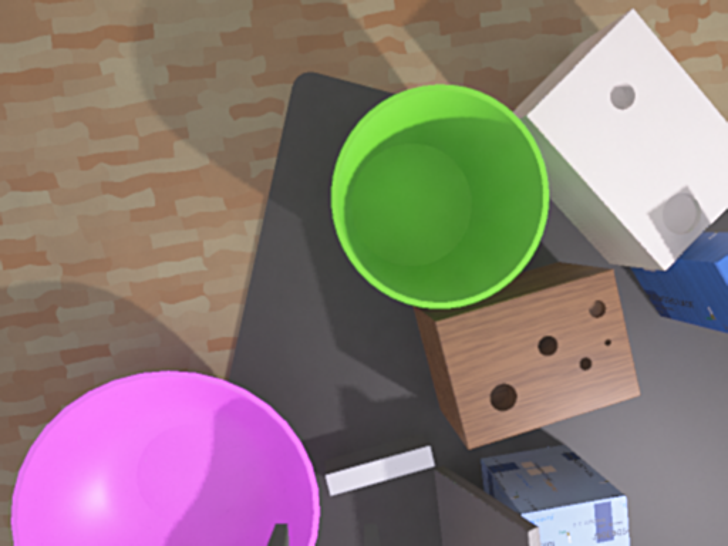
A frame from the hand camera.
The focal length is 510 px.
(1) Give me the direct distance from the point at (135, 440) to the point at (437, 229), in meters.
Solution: approximately 0.238 metres
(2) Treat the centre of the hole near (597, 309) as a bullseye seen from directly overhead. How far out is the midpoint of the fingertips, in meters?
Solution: approximately 0.161 metres
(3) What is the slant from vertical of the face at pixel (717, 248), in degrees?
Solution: approximately 0°
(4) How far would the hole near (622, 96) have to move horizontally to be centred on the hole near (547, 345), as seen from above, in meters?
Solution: approximately 0.147 metres
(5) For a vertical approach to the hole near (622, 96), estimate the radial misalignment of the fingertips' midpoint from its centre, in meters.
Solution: approximately 0.230 metres
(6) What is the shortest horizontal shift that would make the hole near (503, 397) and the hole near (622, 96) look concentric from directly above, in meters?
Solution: approximately 0.183 metres
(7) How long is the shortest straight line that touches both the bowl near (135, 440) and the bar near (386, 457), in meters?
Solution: approximately 0.018 metres
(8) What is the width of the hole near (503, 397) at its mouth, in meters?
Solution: approximately 0.016 metres
